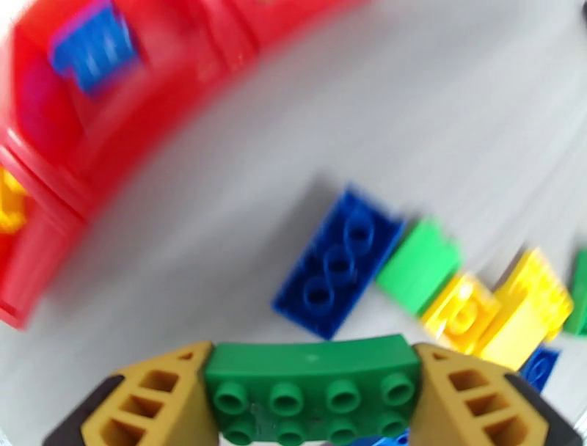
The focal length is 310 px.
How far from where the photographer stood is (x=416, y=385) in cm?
7.3

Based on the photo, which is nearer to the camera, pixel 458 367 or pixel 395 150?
pixel 458 367

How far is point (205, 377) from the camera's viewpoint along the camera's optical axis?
2.75 inches

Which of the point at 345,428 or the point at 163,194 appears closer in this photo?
the point at 345,428

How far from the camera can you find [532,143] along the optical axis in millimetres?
159

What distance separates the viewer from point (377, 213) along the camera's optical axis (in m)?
0.136

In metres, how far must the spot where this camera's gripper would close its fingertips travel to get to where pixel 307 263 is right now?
0.053

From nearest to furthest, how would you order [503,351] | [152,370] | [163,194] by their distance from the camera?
[152,370]
[503,351]
[163,194]

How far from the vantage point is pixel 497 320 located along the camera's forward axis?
0.413 ft

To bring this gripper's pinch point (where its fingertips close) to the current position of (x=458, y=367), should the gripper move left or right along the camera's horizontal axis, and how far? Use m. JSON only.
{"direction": "right", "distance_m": 0.039}

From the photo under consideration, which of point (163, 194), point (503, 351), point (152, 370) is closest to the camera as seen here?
point (152, 370)

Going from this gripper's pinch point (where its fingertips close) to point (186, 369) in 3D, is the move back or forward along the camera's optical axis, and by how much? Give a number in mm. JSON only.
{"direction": "back", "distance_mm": 22}

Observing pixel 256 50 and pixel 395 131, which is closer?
pixel 256 50

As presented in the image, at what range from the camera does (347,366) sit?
76mm

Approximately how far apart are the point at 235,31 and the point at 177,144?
74 millimetres

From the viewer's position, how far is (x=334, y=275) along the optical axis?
13.4cm

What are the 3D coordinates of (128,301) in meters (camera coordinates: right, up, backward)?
(-0.106, -0.052, -0.152)

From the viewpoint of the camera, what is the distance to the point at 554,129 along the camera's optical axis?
0.160m

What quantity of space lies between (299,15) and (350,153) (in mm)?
79

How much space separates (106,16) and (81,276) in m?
0.186

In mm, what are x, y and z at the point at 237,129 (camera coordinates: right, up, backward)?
(-38, 47, -161)

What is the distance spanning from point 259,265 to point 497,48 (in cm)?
22.5

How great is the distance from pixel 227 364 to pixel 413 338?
4.40 inches

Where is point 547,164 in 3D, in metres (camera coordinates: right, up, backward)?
(0.167, 0.035, -0.158)

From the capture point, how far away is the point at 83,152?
0.364 feet

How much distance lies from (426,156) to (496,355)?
0.374 ft

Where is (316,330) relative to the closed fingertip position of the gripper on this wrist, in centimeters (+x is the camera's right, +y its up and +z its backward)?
(0.2, -0.3, -4.0)
